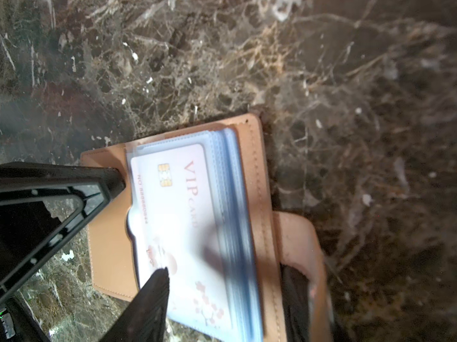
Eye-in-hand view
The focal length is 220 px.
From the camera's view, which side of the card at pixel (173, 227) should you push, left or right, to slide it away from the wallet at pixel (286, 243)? right
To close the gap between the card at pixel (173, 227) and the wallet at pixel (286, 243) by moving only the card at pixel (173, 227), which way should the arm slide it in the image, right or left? right
